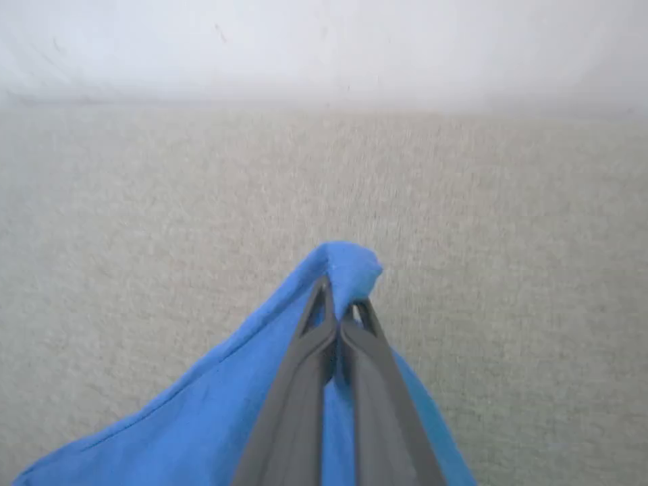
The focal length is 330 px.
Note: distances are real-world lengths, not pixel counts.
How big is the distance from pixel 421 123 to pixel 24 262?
29.4cm

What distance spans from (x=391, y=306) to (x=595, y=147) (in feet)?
0.558

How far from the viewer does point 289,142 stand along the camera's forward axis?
254 millimetres

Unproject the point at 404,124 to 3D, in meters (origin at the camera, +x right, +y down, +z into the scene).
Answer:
(0.059, -0.086, 0.246)

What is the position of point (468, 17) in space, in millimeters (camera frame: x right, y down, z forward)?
(117, -181, 272)

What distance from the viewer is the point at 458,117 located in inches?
9.52

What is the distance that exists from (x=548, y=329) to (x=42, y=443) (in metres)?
0.261

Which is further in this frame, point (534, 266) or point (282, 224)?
point (282, 224)

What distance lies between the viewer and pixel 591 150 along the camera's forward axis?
0.666ft

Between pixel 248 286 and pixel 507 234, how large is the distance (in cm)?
14.7

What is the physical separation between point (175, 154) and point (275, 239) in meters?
0.126

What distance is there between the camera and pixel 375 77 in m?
0.343

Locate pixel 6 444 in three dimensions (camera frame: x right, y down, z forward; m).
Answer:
(-0.170, 0.107, 0.169)

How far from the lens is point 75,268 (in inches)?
8.66

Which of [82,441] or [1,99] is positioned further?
[1,99]

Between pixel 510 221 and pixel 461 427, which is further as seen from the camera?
pixel 510 221

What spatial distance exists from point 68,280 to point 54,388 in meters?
0.068

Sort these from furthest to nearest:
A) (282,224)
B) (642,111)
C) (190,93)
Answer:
(190,93), (642,111), (282,224)

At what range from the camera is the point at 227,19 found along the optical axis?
13.11 inches

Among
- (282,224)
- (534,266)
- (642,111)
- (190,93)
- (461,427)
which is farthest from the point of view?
(190,93)

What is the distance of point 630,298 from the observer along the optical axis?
150mm

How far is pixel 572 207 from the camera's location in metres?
0.182

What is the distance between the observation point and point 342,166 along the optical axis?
0.229 meters
